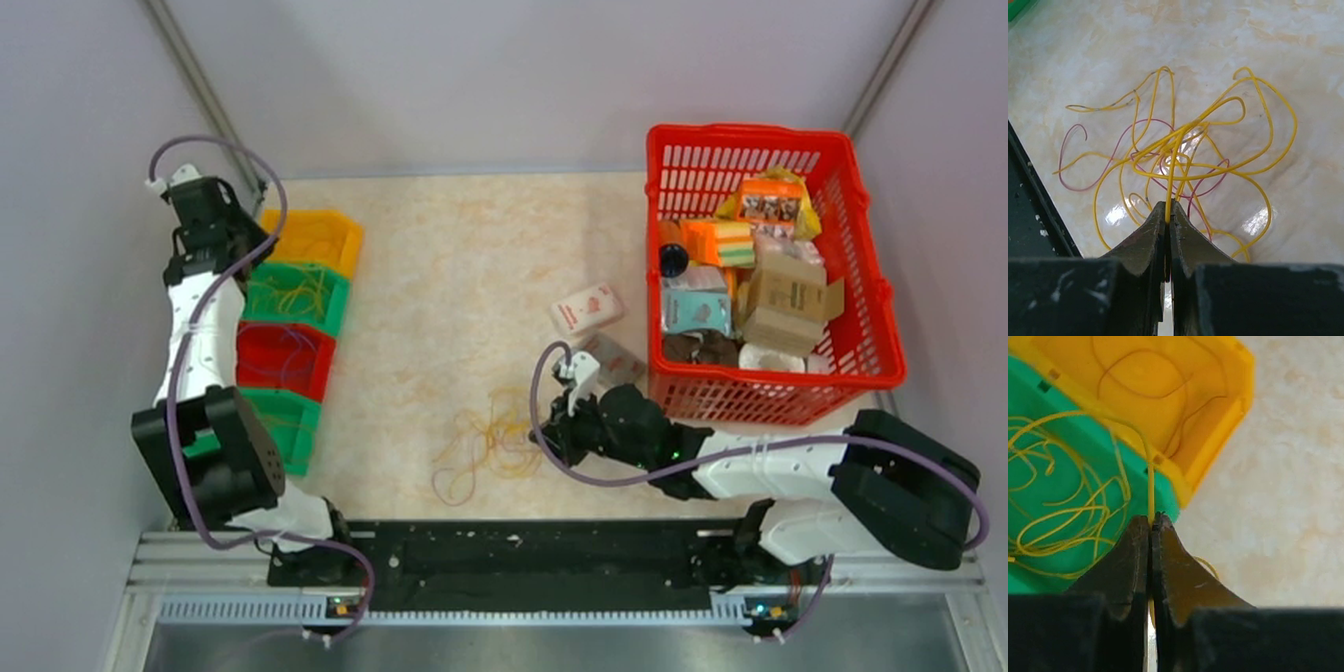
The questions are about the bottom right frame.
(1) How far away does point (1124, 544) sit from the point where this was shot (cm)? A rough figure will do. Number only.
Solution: 11
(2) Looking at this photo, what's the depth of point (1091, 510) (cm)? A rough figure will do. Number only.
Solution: 33
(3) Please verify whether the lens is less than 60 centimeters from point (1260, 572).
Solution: yes
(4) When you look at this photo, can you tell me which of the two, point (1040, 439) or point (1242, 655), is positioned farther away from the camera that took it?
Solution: point (1040, 439)
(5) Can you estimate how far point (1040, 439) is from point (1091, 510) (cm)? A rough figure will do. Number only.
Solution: 7
